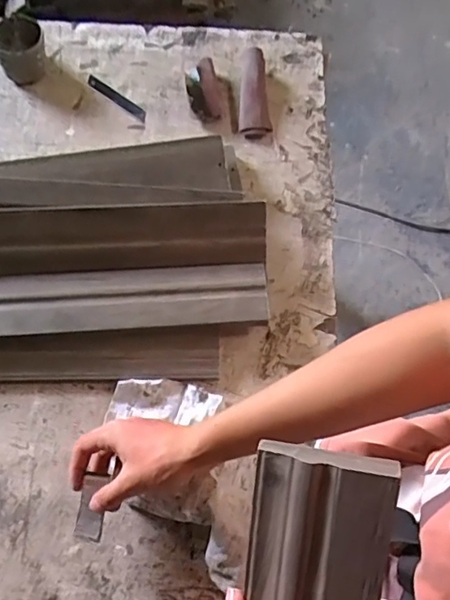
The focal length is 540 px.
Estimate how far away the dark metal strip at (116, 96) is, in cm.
72.6
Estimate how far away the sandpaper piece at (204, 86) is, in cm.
71.4
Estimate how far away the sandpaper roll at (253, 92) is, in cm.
73.9
